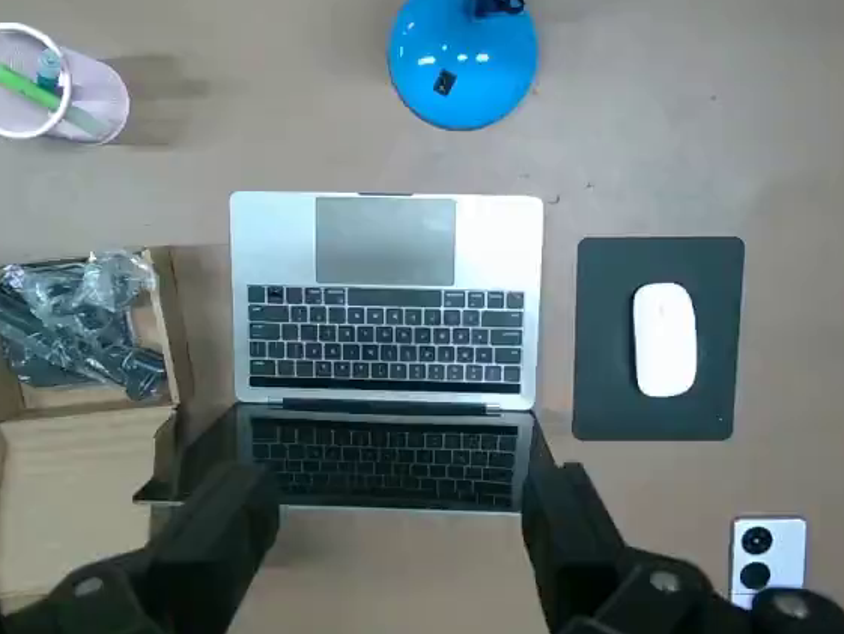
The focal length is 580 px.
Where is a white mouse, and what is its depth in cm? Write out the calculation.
Pixel: (664, 341)
Opposite edges: (662, 283), (668, 397)
Span in the image = √((668 − 662)² + (397 − 283)²) = 114 px
True span ≈ 11.3 cm
Depth = focal length × true span / span in the image = 580 × 11.3 / 114 = 57.5 cm
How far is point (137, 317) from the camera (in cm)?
58.3
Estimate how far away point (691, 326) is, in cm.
55.4
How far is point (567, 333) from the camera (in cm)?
58.3
